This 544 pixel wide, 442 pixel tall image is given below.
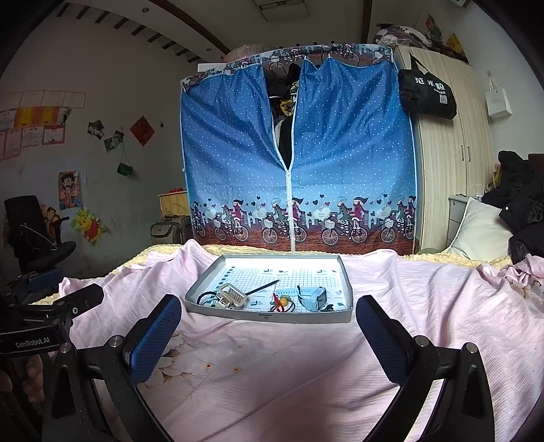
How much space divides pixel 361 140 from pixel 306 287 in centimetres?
90.9

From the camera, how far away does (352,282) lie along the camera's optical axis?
463 mm

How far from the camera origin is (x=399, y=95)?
2.708 feet

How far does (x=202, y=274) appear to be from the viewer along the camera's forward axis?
514 mm

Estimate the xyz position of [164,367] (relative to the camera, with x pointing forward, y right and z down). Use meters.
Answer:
(0.215, -0.139, 0.175)

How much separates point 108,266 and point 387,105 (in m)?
2.745

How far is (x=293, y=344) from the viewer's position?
1.017 feet

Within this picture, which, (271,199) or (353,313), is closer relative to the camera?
(353,313)

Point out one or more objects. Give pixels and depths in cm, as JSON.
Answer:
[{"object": "tray", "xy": [343, 272], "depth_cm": 48.0}, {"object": "pink sheet", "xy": [306, 371], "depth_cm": 24.7}]

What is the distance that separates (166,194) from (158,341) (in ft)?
6.143

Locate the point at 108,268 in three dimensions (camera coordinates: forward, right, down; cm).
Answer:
(173.2, -169.9, 33.6)

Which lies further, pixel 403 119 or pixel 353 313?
pixel 403 119

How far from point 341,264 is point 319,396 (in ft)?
1.186

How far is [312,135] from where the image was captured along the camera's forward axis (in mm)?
1080

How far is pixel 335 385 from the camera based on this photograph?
8.21 inches

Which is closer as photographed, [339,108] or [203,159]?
[339,108]

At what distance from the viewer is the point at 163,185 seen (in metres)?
2.489

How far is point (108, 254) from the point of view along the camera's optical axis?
1.734 metres
